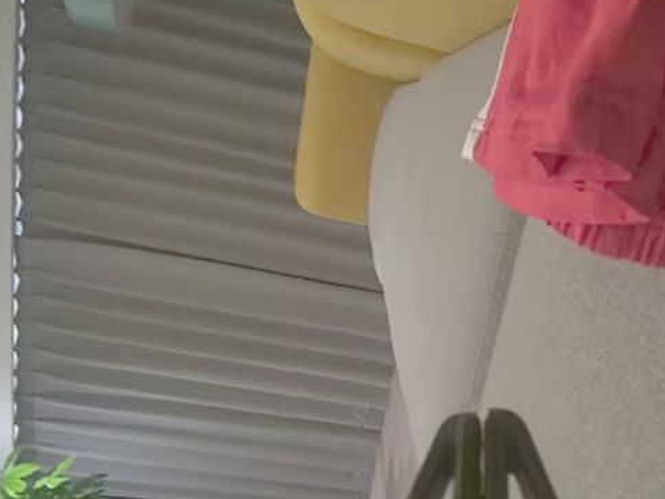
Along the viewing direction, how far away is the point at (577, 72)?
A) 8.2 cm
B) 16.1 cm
B) 16.1 cm

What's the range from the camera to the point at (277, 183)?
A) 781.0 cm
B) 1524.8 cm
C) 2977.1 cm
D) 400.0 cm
D) 400.0 cm

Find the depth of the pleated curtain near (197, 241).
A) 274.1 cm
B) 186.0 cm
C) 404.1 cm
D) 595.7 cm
C) 404.1 cm

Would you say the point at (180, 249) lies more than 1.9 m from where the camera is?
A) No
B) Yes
B) Yes

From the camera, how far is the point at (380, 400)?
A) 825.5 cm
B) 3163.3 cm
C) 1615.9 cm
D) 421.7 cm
D) 421.7 cm

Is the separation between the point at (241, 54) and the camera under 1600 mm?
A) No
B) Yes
A) No

